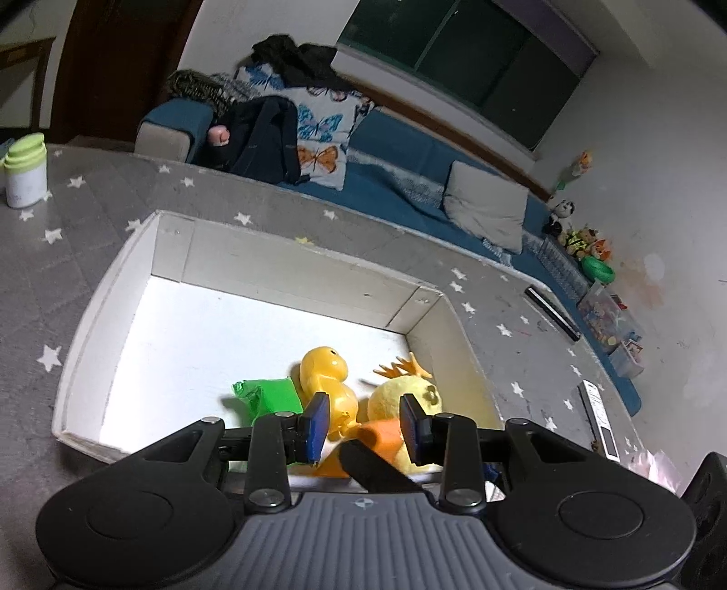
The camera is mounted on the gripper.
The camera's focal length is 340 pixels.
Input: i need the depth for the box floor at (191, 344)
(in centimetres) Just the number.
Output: 24.0
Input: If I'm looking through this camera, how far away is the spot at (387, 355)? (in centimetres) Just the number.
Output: 34.2
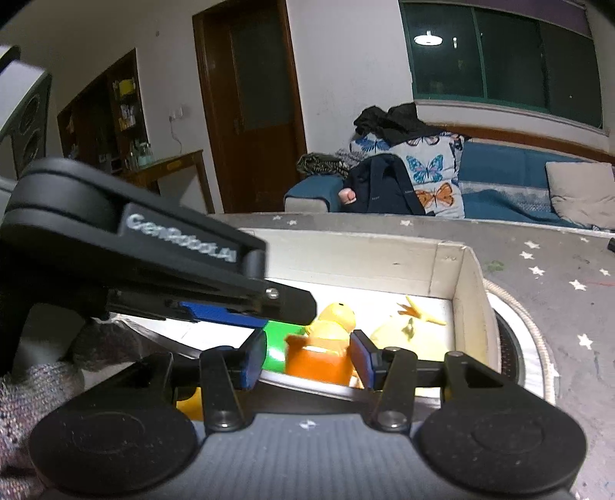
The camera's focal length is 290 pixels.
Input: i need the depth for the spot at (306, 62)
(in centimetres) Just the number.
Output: 166.2
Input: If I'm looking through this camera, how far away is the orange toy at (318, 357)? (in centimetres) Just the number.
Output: 14.5
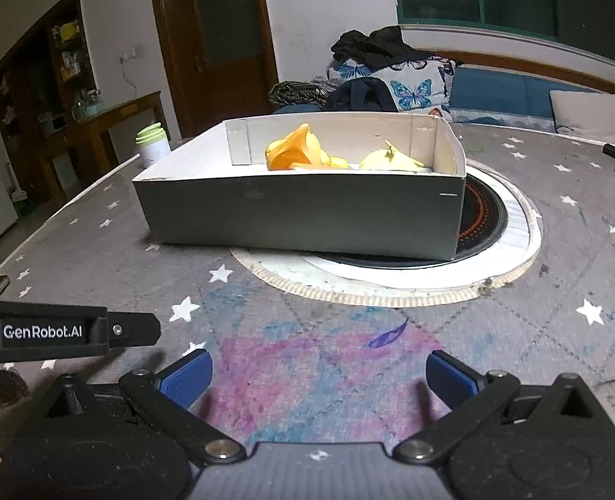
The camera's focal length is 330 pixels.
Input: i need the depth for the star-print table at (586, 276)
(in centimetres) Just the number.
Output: 19.4
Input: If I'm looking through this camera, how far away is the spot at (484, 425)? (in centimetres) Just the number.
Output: 6.1
